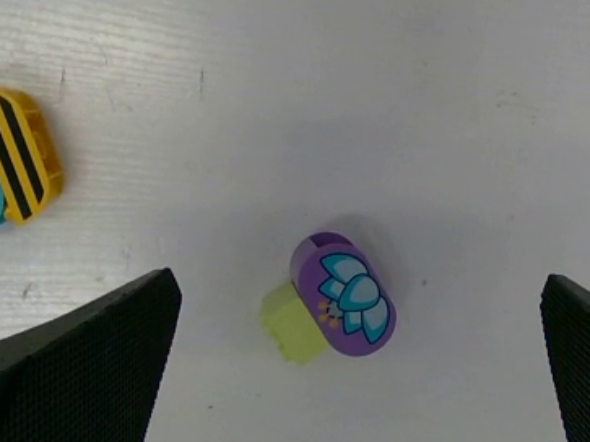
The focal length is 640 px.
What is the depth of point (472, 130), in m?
0.36
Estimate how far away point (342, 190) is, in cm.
34.6
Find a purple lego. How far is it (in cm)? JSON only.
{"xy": [337, 283], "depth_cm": 31.9}
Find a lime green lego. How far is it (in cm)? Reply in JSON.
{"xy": [285, 317], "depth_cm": 31.8}
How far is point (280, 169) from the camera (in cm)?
33.5
